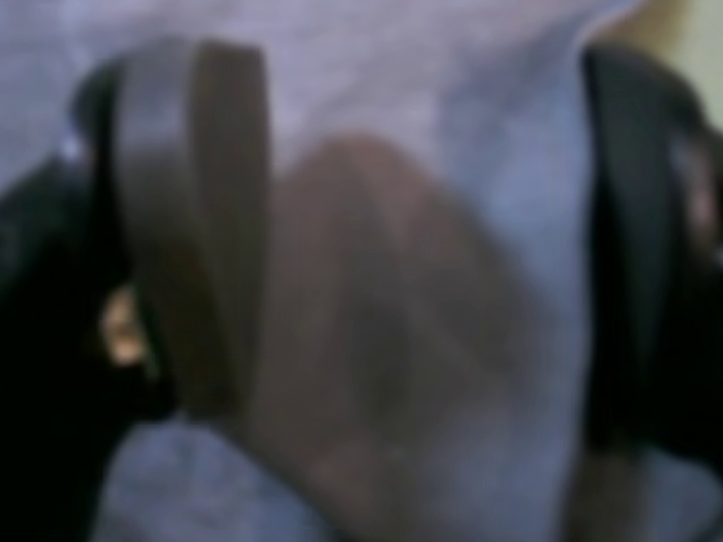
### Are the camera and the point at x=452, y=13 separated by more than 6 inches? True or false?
False

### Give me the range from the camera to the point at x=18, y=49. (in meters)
About 0.132 meters

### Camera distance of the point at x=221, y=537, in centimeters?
About 11.9 centimeters

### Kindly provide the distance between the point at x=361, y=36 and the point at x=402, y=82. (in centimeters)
About 0.9 centimeters

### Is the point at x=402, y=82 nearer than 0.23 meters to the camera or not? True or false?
True

